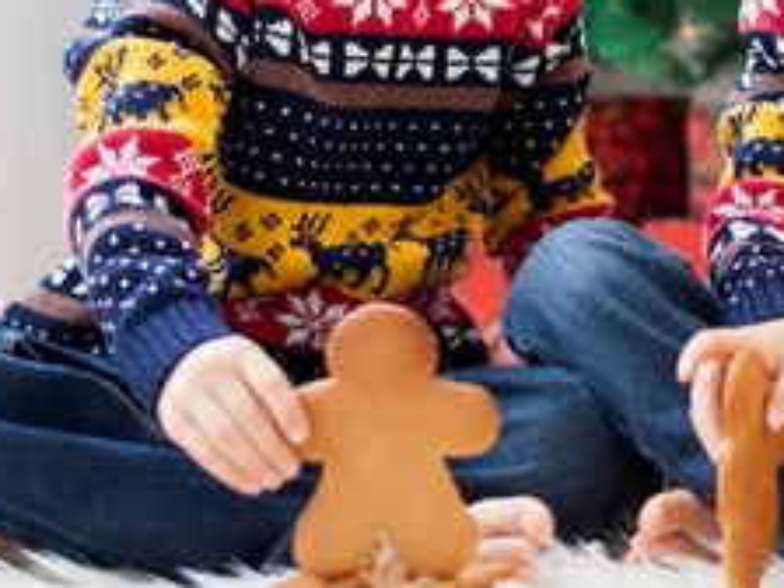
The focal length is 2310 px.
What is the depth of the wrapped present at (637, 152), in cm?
231.2
